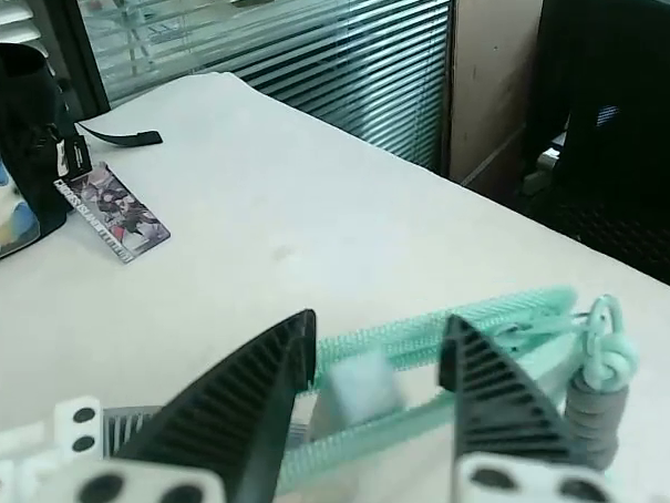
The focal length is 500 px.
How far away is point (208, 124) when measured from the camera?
61.3 cm

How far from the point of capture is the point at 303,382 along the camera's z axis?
0.123 m

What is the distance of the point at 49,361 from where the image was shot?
1.266 feet

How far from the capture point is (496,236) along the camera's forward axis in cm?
47.2

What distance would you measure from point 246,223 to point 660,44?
0.449 m

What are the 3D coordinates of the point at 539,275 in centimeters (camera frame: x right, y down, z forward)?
(18.3, 2.1, 44.1)

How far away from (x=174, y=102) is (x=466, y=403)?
63.9 centimetres

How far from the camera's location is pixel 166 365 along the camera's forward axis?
0.387 metres

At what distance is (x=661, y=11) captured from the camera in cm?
46.3

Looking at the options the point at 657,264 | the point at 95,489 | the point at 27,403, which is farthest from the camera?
the point at 657,264

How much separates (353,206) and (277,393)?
0.408 m

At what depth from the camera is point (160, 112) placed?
0.634 meters

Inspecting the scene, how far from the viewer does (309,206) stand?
506mm

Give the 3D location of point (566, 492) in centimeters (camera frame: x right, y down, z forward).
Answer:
(3.5, 3.6, 7.5)

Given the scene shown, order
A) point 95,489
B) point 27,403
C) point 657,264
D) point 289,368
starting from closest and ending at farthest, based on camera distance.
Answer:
point 95,489
point 289,368
point 27,403
point 657,264

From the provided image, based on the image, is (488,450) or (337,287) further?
(337,287)

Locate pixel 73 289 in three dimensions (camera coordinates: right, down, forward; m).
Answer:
(-0.223, 0.033, 0.436)

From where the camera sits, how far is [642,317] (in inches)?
16.26

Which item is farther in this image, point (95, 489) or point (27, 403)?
point (27, 403)

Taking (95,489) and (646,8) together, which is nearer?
(95,489)

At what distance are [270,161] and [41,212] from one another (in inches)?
8.97

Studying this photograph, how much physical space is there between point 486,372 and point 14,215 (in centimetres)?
47.0

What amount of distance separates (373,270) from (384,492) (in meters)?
0.181
